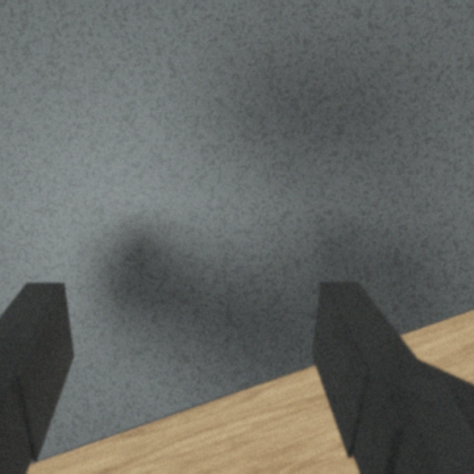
Question: how far left-right is the surface at x=307, y=138 relative to the hand
Answer: Right 3.8 centimeters

Question: Is the target, the surface at x=105, y=134, left or right of where the fingers are?
Answer: Left

Question: State the up/down offset of the surface at x=307, y=138 from the gripper's pointing line in the end effector's frame.
Answer: Up 2.3 centimeters

Question: Is it an upward or downward move in the gripper's image to point at the surface at x=105, y=134?
Answer: Up

